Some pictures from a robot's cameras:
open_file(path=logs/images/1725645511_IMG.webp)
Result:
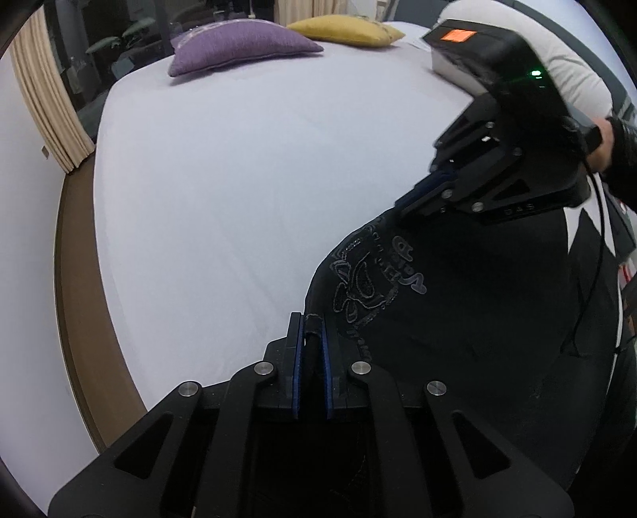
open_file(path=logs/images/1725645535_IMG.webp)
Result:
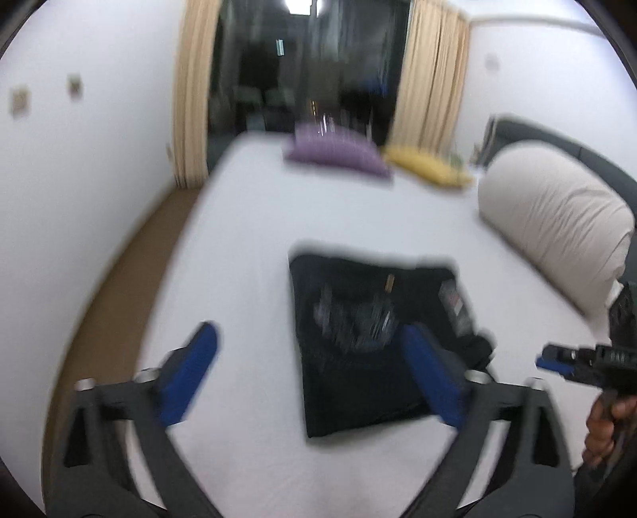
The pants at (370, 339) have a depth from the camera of 28.5 centimeters.
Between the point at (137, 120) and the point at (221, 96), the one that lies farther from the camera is the point at (221, 96).
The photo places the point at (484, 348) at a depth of 28.0 centimeters.
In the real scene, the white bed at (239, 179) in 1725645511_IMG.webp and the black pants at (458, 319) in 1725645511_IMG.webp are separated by 22.6 centimeters, point to point.
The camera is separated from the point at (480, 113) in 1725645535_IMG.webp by 201.6 centimeters.
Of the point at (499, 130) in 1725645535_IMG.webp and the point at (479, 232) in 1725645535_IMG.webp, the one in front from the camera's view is the point at (479, 232) in 1725645535_IMG.webp.
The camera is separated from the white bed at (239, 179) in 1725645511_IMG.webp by 21.3 centimeters.
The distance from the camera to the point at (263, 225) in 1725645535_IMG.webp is 52.2 centimeters.
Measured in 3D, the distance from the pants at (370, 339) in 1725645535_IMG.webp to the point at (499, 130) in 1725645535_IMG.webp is 278.7 centimeters.
